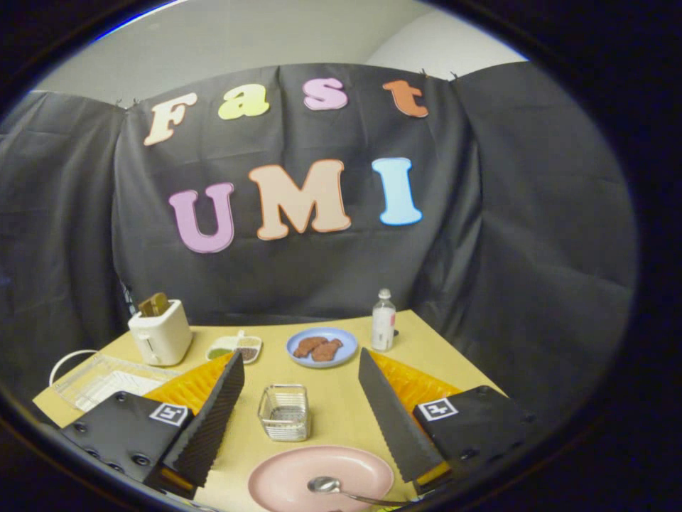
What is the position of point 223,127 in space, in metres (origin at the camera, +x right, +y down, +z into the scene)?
(-0.478, -0.657, 0.771)

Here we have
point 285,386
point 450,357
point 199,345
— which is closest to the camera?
point 285,386

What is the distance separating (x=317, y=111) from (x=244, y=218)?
61.8cm

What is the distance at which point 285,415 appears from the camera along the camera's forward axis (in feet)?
1.116

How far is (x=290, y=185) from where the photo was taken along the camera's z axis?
0.844 m

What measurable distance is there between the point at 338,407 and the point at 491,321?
809 mm

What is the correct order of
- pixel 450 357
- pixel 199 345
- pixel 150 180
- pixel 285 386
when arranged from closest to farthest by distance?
pixel 285 386 < pixel 450 357 < pixel 199 345 < pixel 150 180

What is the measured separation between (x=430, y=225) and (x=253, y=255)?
0.716m

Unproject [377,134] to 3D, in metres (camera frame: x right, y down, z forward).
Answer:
(0.176, -0.584, 0.848)

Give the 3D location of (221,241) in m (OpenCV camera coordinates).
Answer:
(-0.476, -0.072, 0.845)

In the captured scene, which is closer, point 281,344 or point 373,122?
point 281,344

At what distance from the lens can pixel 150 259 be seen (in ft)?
2.657

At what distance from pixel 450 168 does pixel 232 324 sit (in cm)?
122.5

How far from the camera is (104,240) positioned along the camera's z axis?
0.694 meters

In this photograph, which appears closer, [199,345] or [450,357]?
[450,357]

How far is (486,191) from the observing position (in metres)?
0.843

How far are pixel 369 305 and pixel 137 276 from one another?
111.2 cm

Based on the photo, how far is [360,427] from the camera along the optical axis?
1.103ft

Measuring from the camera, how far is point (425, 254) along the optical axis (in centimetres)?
89.6

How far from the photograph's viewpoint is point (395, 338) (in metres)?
0.653

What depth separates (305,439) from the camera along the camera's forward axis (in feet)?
0.945

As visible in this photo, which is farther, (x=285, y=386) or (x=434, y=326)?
(x=434, y=326)

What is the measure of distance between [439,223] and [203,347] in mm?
1015
